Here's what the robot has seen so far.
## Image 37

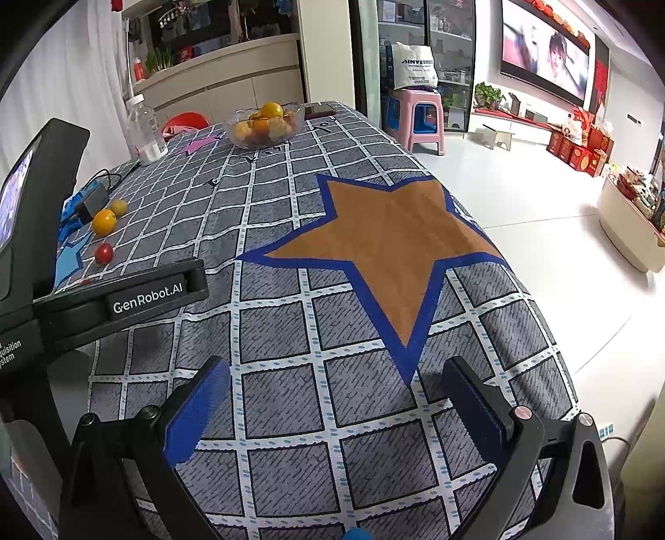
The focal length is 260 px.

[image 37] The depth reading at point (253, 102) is 46.7in.
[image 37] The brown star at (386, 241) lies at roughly 6.5in from the camera.
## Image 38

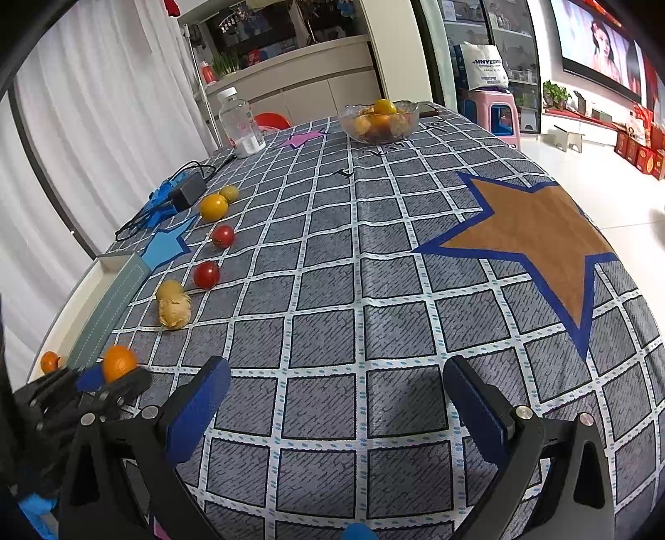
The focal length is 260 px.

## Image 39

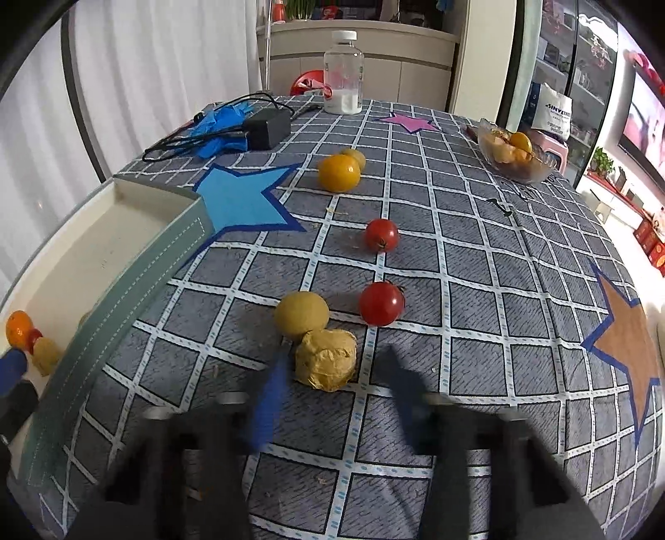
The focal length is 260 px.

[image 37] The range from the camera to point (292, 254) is 6.7in.
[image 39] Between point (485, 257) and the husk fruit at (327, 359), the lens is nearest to the husk fruit at (327, 359).
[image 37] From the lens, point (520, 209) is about 42.5in away.
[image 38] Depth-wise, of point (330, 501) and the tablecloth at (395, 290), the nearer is point (330, 501).
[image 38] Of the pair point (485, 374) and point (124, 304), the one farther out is point (124, 304).
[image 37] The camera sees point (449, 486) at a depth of 2.9in.
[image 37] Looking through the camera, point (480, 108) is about 63.6in away.
